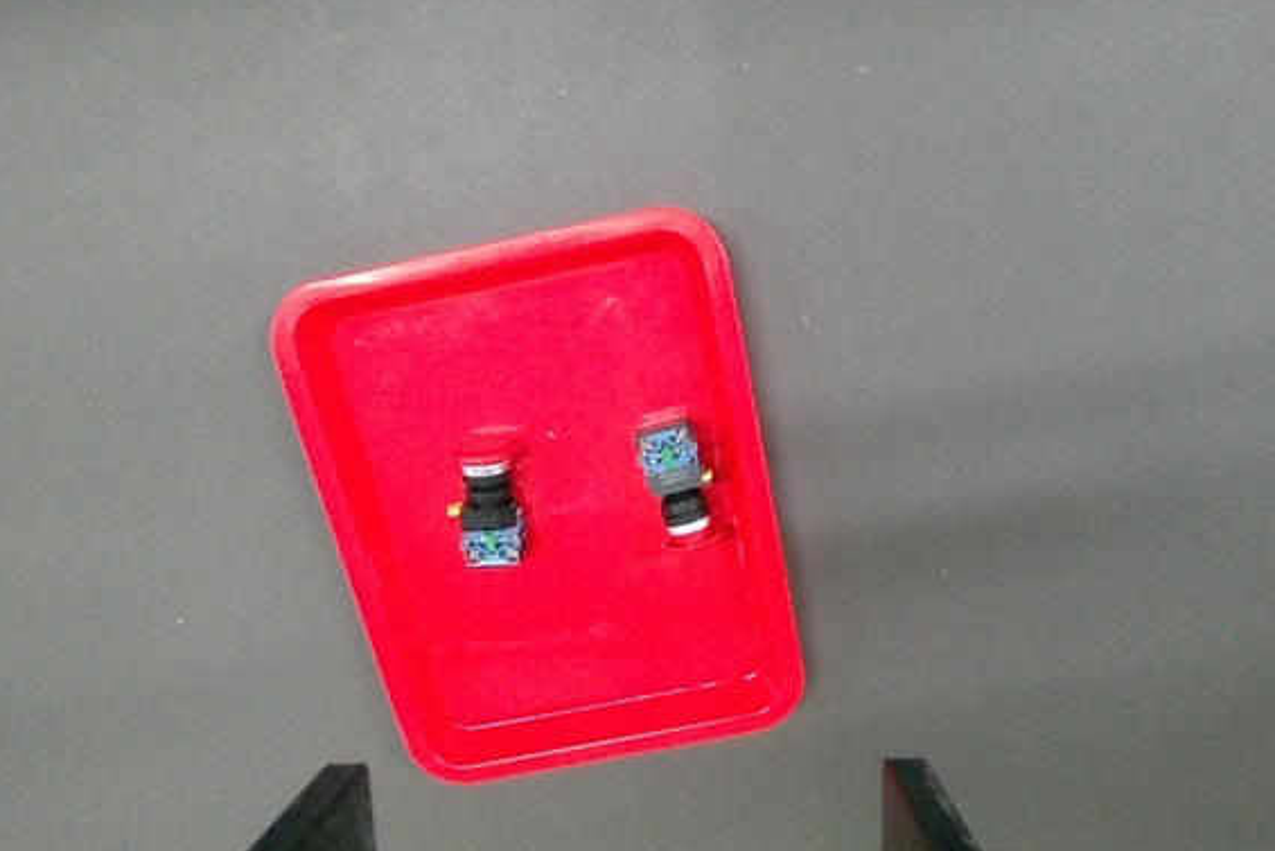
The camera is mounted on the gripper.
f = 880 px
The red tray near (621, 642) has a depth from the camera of 584 millimetres.
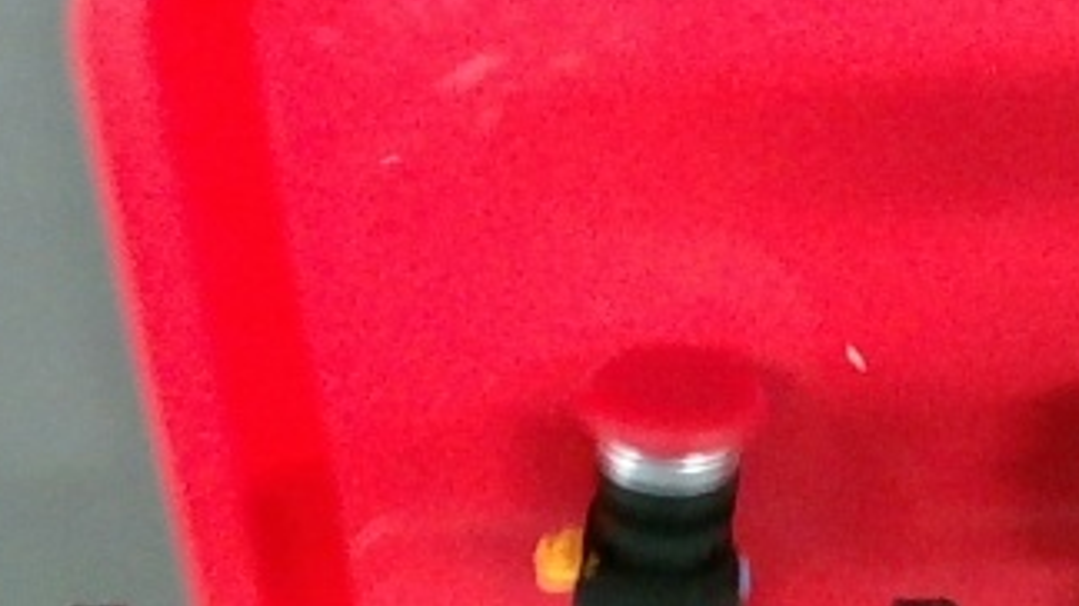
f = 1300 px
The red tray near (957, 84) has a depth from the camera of 253 millimetres.
